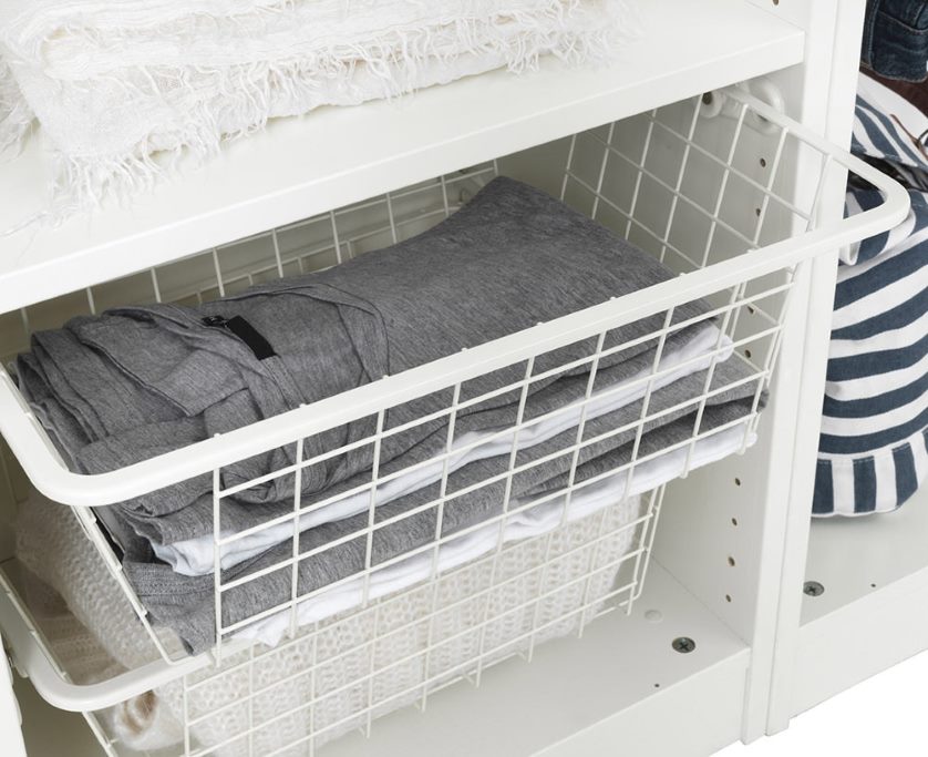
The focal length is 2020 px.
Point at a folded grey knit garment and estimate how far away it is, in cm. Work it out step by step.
Location: (344, 350)
Opposite edges: (73, 461), (704, 306)
Size in pixels = sqrt((704 - 73)^2 + (461 - 306)^2) = 650 px
Real size: about 36.9 cm
Depth = focal length * real size / size in pixels = 2020 * 36.9 / 650 = 114.7 cm
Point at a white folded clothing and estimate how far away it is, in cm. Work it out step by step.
Location: (466, 453)
Opposite edges: (174, 569), (728, 347)
Size in pixels = sqrt((728 - 174)^2 + (569 - 347)^2) = 597 px
Real size: about 33.2 cm
Depth = focal length * real size / size in pixels = 2020 * 33.2 / 597 = 112.3 cm
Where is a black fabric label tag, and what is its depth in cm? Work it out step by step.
Location: (244, 335)
Opposite edges: (209, 316), (276, 355)
Size in pixels = sqrt((276 - 209)^2 + (355 - 316)^2) = 78 px
Real size: about 4.4 cm
Depth = focal length * real size / size in pixels = 2020 * 4.4 / 78 = 113.9 cm
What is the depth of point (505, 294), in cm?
119.3
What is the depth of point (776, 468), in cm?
128.3
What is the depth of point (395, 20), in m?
1.06
